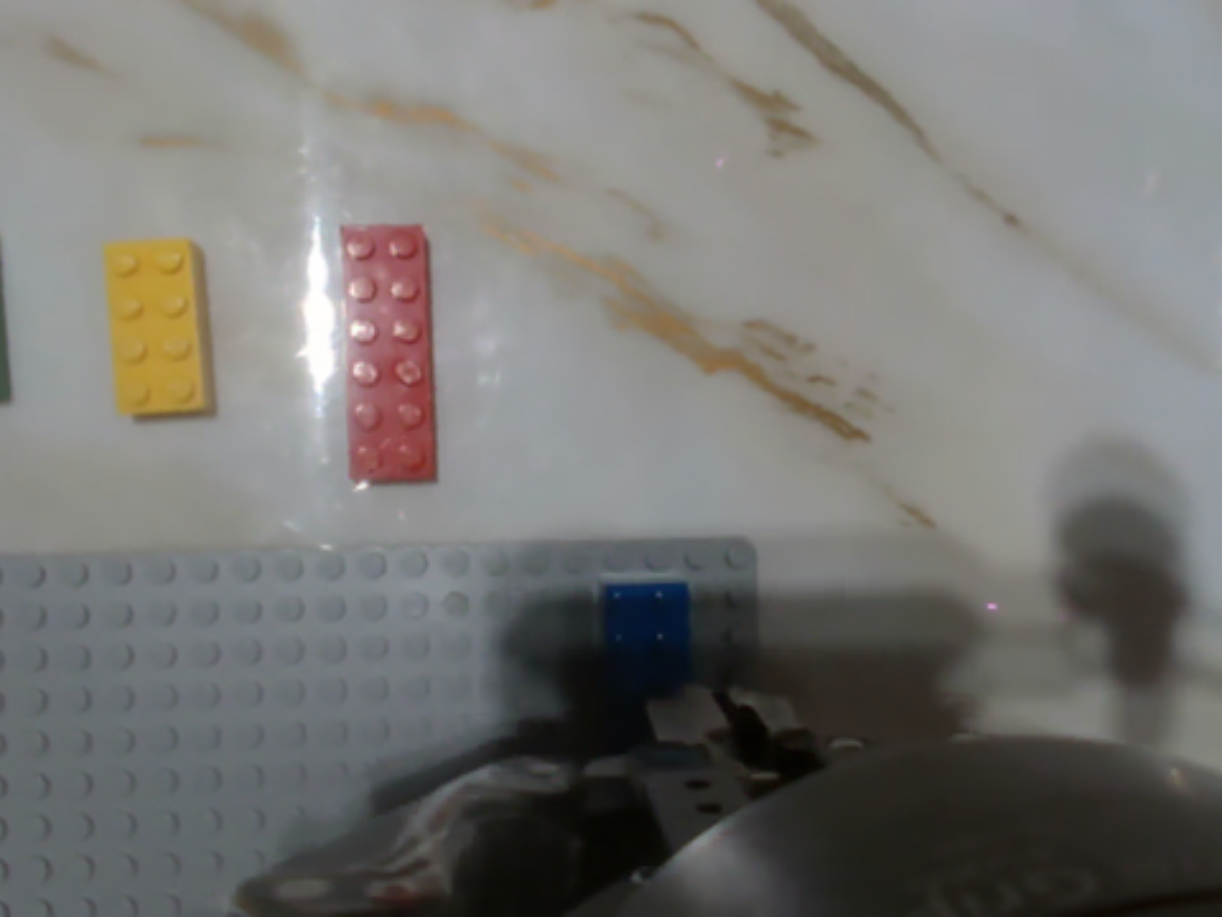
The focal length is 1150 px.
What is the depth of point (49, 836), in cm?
21.8
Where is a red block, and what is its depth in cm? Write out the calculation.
Location: (383, 250)
Opposite edges: (385, 229), (393, 481)
Apparent size = √((393 - 385)² + (481 - 229)²) = 252 px
Actual size ≈ 4.8 cm
Distance = focal length × actual size / apparent size = 1150 × 4.8 / 252 = 21.9 cm
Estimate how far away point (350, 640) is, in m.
0.222
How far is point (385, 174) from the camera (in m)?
0.226
